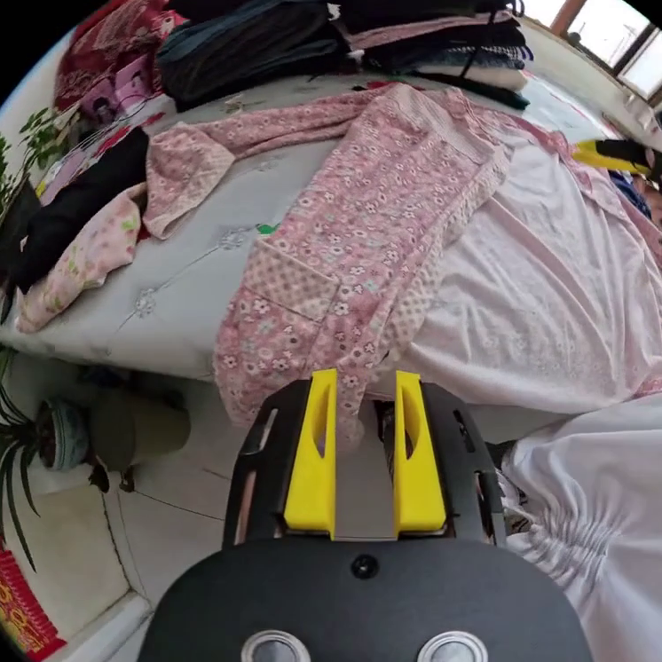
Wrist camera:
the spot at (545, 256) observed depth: 10.0 in.
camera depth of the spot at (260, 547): 1.7 in.
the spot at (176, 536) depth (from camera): 34.4 in.
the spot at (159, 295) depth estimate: 10.5 in.
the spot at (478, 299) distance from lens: 9.2 in.
